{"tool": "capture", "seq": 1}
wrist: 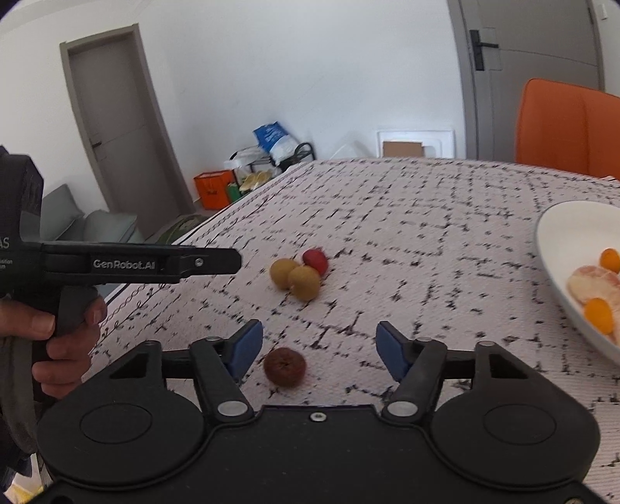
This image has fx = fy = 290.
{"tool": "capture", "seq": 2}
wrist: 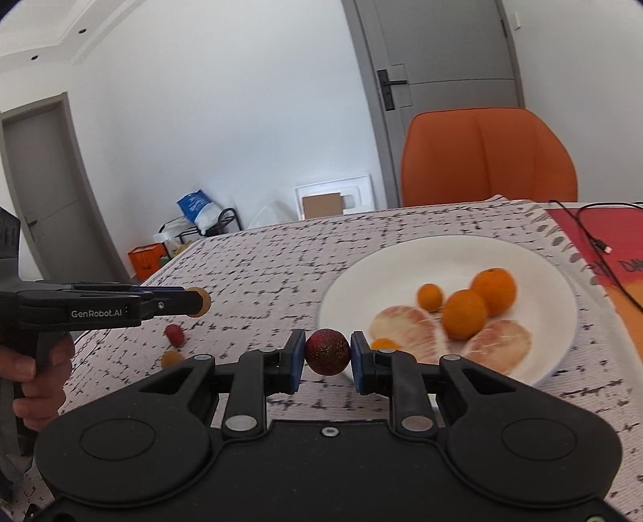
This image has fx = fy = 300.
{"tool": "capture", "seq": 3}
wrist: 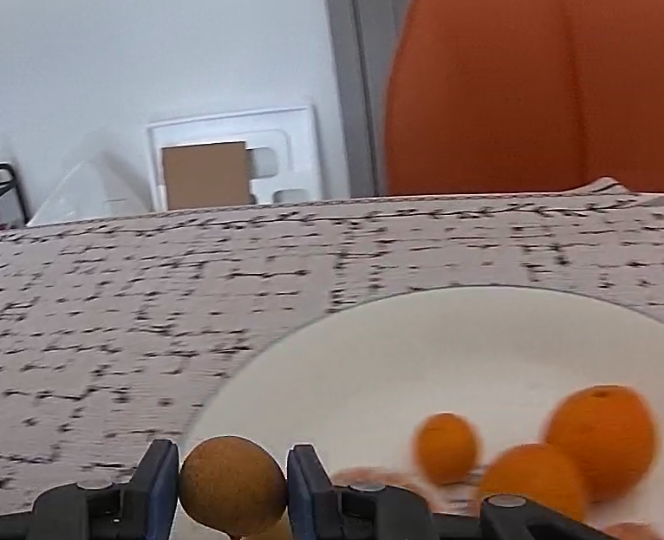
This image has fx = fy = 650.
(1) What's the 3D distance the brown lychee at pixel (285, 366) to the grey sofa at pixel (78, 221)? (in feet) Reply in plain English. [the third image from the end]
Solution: The real-world distance between the brown lychee at pixel (285, 366) and the grey sofa at pixel (78, 221) is approximately 7 ft.
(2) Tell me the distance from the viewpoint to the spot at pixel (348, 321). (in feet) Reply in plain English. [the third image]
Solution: The photo places the spot at pixel (348, 321) at a depth of 1 ft.
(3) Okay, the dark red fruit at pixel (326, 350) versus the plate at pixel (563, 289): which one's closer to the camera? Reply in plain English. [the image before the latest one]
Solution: Looking at the dark red fruit at pixel (326, 350) and the plate at pixel (563, 289), the camera sits closer to the dark red fruit.
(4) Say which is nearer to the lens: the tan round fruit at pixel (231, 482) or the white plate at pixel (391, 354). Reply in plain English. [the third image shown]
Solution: Out of the tan round fruit at pixel (231, 482) and the white plate at pixel (391, 354), closest to the camera is the tan round fruit.
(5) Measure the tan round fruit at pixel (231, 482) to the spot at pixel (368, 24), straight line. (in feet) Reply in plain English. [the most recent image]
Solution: The direct distance between the tan round fruit at pixel (231, 482) and the spot at pixel (368, 24) works out to 5 ft.
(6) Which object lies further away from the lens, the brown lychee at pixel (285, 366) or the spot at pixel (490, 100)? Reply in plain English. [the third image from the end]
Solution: In terms of distance to the camera, between the brown lychee at pixel (285, 366) and the spot at pixel (490, 100) the larger belongs to the spot at pixel (490, 100).
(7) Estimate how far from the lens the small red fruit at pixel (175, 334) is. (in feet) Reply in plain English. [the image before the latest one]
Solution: The distance between the camera and the small red fruit at pixel (175, 334) comes out to 1 ft.
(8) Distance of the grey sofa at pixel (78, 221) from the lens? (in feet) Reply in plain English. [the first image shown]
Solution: The grey sofa at pixel (78, 221) sits 5 ft from the camera.
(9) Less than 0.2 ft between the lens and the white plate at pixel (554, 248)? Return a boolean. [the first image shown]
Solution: False
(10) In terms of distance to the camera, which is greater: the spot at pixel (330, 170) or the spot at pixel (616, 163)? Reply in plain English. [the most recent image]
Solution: In terms of distance to the camera, between the spot at pixel (330, 170) and the spot at pixel (616, 163) the larger belongs to the spot at pixel (330, 170).
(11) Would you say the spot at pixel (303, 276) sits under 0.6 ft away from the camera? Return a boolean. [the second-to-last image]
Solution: False
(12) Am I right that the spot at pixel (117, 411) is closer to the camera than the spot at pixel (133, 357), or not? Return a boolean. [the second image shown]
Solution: True
